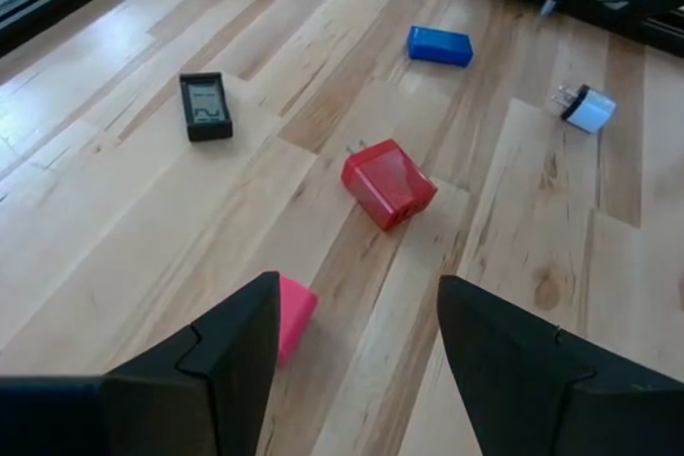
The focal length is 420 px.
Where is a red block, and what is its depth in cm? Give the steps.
Position in the image: (391, 189)
Opposite edges: (358, 151), (413, 213)
Size in pixels = √((413 − 358)² + (213 − 151)²) = 83 px
Actual size ≈ 6.1 cm
Distance from the camera = focal length × actual size / size in pixels = 420 × 6.1 / 83 = 30.9 cm
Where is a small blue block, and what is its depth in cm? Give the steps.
Position in the image: (435, 45)
Opposite edges: (409, 41), (471, 51)
Size in pixels = √((471 − 409)² + (51 − 41)²) = 63 px
Actual size ≈ 6.5 cm
Distance from the camera = focal length × actual size / size in pixels = 420 × 6.5 / 63 = 43.3 cm
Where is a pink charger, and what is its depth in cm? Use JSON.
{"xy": [299, 299], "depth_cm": 23.9}
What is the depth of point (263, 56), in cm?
40.1
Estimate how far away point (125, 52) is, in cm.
37.7
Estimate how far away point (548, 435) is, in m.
0.063
